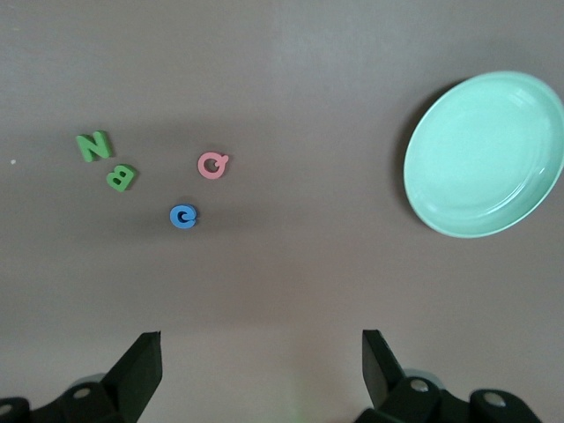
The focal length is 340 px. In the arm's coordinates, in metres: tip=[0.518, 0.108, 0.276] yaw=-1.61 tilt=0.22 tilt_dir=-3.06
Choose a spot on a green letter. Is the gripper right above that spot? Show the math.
Green letter: pixel (91, 145)
Going straight down, the gripper lands at: (266, 186)
Error right in the picture ≈ -0.202 m
Error up in the picture ≈ 0.055 m
Picture right, in the arm's axes = (cos(yaw), sin(yaw)) = (cos(-1.61), sin(-1.61)) = (-0.039, -0.999)
Picture up, in the arm's axes = (-sin(yaw), cos(yaw)) = (0.999, -0.039)
Move = error right * picture right + error up * picture up = -0.202 * (-0.039, -0.999) + 0.055 * (0.999, -0.039) = (0.063, 0.200) m
Target = tip + move = (0.518, 0.108) + (0.063, 0.200) = (0.581, 0.308) m
Length of the move = sqrt(0.063^2 + 0.200^2) = 0.210 m
Lined up (within 0.02 m)? 0.210 >= 0.02, so no
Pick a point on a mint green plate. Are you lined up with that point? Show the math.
Mint green plate: pixel (485, 156)
Going straight down, the gripper lands at: (266, 186)
Error right in the picture ≈ 0.275 m
Error up in the picture ≈ 0.035 m
Picture right, in the arm's axes = (cos(yaw), sin(yaw)) = (cos(-1.61), sin(-1.61)) = (-0.039, -0.999)
Picture up, in the arm's axes = (-sin(yaw), cos(yaw)) = (0.999, -0.039)
Move = error right * picture right + error up * picture up = 0.275 * (-0.039, -0.999) + 0.035 * (0.999, -0.039) = (0.024, -0.276) m
Target = tip + move = (0.518, 0.108) + (0.024, -0.276) = (0.542, -0.168) m
Length of the move = sqrt(0.024^2 + (-0.276)^2) = 0.277 m
Lined up (within 0.02 m)? 0.277 >= 0.02, so no
